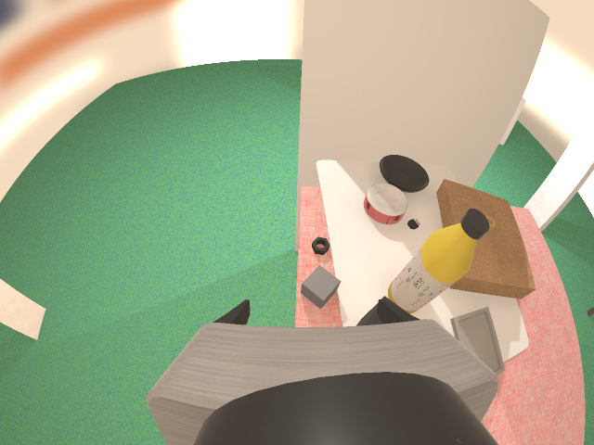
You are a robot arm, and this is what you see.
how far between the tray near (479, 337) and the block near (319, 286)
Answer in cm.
The distance is about 29.8 cm.

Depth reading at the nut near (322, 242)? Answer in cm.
About 39.8 cm from the camera.

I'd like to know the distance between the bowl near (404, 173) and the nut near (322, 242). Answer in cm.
Roughly 28.8 cm in a straight line.

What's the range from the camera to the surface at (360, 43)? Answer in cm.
Maybe 45.5 cm.

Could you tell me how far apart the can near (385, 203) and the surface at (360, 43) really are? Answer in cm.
roughly 41.0 cm

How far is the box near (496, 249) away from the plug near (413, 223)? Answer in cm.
Looks like 18.2 cm.

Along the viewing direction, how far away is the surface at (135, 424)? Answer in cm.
Looks like 61.7 cm.

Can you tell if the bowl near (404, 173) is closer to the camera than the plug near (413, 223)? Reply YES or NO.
NO

